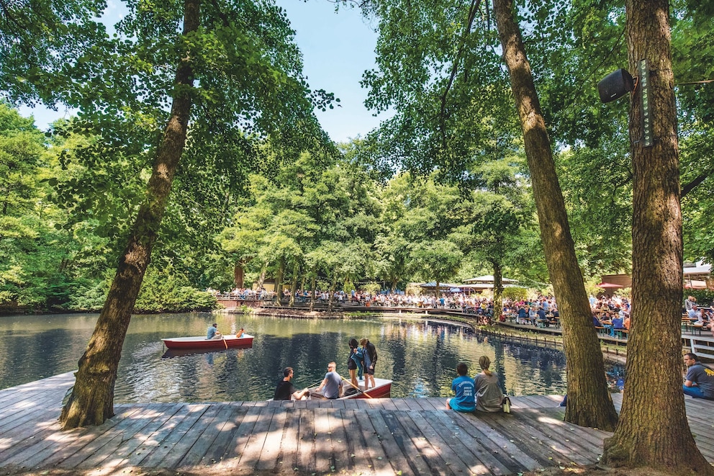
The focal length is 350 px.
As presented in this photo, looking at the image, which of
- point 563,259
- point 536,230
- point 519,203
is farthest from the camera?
point 519,203

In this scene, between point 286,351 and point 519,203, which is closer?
point 286,351

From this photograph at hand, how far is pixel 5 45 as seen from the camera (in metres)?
6.54

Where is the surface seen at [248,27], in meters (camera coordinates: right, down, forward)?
(-2.26, -4.38, 7.30)

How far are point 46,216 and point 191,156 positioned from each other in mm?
26026

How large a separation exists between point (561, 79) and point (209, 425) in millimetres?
8935

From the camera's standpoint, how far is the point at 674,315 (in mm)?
3354

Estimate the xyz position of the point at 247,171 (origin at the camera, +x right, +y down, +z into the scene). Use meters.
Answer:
(-2.58, -1.56, 8.24)

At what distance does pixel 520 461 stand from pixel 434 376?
367 inches

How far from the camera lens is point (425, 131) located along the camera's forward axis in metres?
8.40

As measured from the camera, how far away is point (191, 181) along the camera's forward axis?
24.2 ft

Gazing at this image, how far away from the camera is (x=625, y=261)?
31484 mm

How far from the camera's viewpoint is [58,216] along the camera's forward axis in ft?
76.9

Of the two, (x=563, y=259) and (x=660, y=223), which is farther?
(x=563, y=259)

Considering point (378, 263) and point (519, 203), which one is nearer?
point (519, 203)

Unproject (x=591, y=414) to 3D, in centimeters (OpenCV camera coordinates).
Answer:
(311, 234, 465)

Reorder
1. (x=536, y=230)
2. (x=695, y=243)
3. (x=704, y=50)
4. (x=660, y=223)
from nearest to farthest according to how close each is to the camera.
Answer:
(x=660, y=223)
(x=704, y=50)
(x=695, y=243)
(x=536, y=230)

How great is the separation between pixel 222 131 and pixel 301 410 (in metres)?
5.24

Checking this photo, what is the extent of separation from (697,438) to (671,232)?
3.13 metres

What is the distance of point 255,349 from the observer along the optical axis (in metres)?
16.3

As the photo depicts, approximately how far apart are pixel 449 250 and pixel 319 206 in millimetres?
12945

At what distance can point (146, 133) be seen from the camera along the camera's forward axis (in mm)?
5379

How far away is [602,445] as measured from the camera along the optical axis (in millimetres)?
4051
